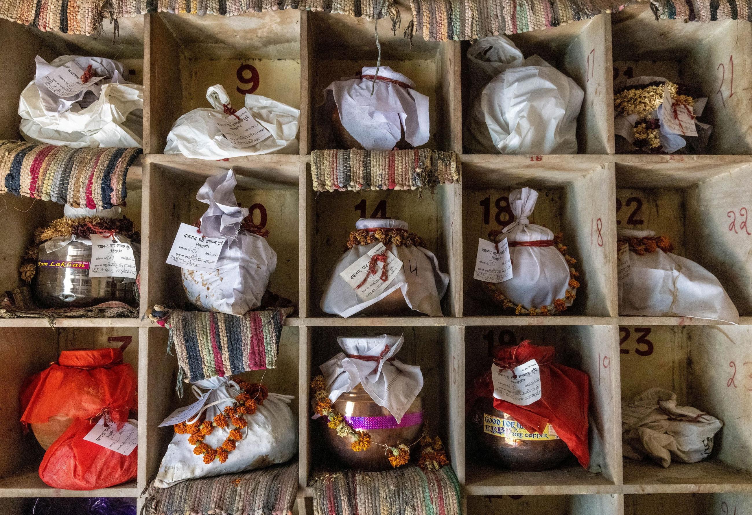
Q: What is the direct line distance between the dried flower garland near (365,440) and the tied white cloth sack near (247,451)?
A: Approx. 21.5 centimetres
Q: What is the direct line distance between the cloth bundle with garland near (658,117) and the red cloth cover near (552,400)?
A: Approx. 59.2 centimetres
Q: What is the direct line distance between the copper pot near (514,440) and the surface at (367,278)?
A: Approx. 40.9 centimetres
